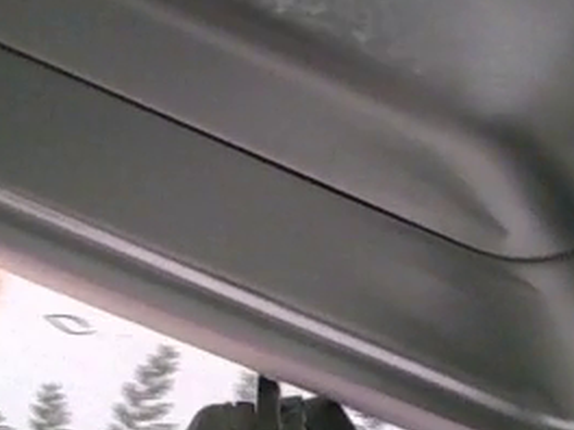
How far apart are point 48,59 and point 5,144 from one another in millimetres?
14

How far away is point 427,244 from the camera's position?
15.2cm

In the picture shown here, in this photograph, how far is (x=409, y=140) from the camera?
146mm

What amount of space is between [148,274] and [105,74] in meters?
0.031

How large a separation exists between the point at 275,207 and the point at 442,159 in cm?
2.7

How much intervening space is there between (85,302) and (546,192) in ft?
0.245

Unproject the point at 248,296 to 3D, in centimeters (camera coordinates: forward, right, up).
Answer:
(14.4, -0.6, -1.2)

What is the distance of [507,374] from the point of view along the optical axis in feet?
0.483

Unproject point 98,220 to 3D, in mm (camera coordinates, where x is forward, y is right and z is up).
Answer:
(141, -29, -1)

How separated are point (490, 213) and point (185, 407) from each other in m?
0.060

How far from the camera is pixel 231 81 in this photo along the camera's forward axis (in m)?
0.141

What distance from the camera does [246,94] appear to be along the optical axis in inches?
5.57

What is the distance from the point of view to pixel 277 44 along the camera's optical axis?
0.456 feet

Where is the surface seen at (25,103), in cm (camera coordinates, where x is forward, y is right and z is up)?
(13.8, -3.9, 1.7)

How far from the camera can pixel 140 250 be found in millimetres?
142

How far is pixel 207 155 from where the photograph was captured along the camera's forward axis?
0.144 m

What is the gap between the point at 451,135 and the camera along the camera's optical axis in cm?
14.6
